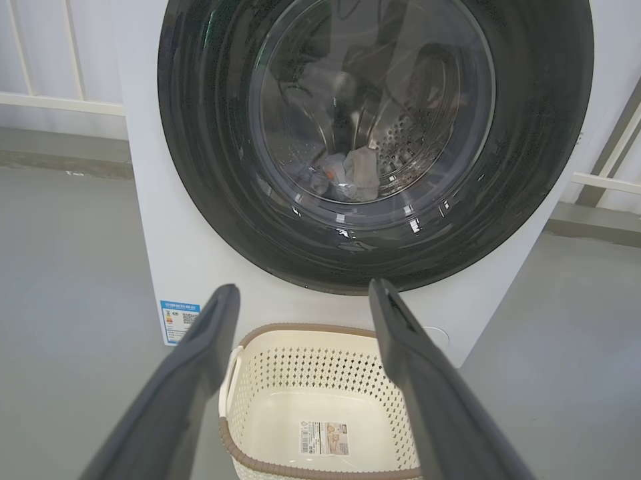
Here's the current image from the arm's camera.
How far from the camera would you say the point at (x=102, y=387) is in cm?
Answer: 49.3 cm
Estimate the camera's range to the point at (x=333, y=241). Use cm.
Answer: 43.4 cm
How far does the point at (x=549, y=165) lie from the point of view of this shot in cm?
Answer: 37.3 cm
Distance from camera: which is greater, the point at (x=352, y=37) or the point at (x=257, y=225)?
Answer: the point at (x=257, y=225)
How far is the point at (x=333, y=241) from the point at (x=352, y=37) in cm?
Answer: 24.0 cm
